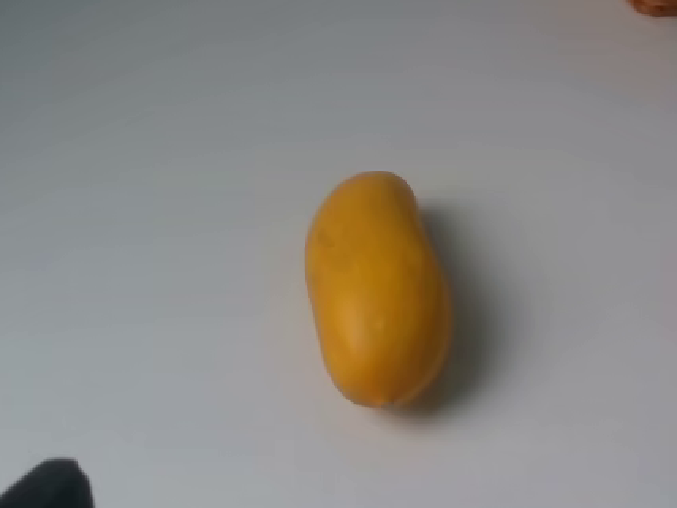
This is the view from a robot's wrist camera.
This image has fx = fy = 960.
how far is the mango located at (377, 290) from the spot at (304, 19) in real life
A rough figure will do. 26 centimeters
Would the mango located at (377, 290) be more than 90 centimeters from the camera in this shot? Nope
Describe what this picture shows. A smooth, yellow-orange, mango-like fruit lies on a plain pale surface, with a small part of a reddish-brown object at the top right and a dark shape at the bottom left.
Distance of the spot at (328, 315) from camera < 20 centimeters? Nope
Is the spot at (486, 10) at less than 90 centimeters from the camera? Yep
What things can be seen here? A yellow-orange fruit, a pale surface, part of a reddish-brown object and a dark shape at the edge, probably part of the gripper.
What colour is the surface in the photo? Pale grey or white
